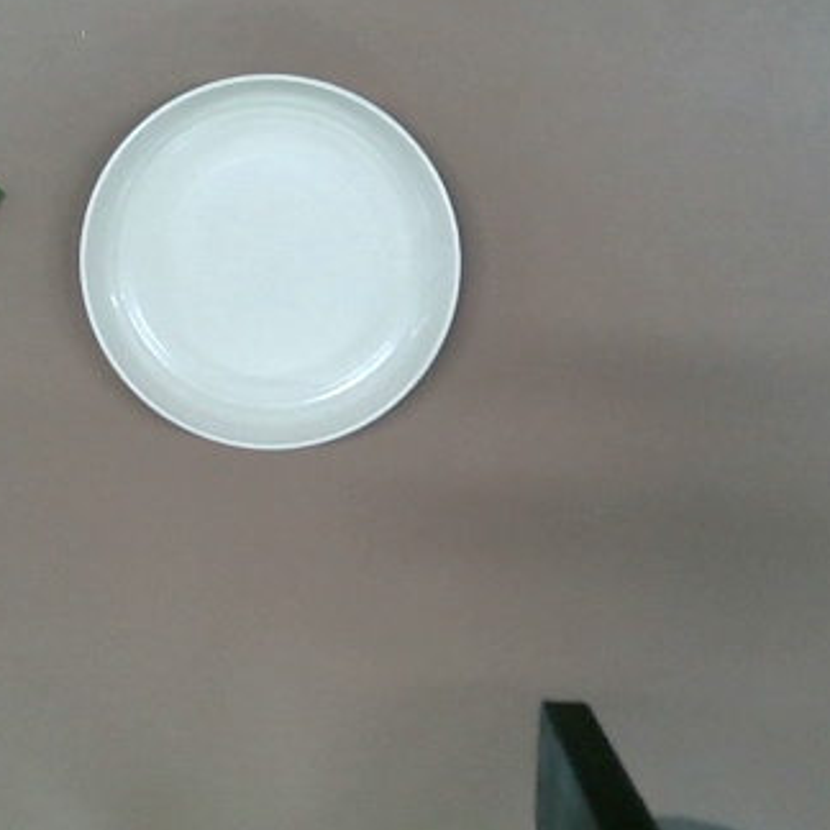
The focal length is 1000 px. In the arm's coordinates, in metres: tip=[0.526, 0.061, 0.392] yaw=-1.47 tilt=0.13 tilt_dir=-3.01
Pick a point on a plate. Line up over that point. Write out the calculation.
Plate: pixel (272, 262)
Going straight down, the gripper lands at: (290, 299)
Gap right in the image ≈ -0.009 m
Gap up in the image ≈ 0.021 m
Image right, in the arm's axes = (cos(yaw), sin(yaw)) = (cos(-1.47), sin(-1.47)) = (0.101, -0.995)
Image up, in the arm's axes = (-sin(yaw), cos(yaw)) = (0.995, 0.101)
Move = gap right × image right + gap up × image up = -0.009 × (0.101, -0.995) + 0.021 × (0.995, 0.101) = (0.020, 0.011) m
Target = tip + move = (0.526, 0.061) + (0.020, 0.011) = (0.546, 0.072) m
Distance to move = √(0.020² + 0.011²) = 0.023 m
Lined up before the move (within 0.02 m)? 0.023 ≥ 0.02, so no
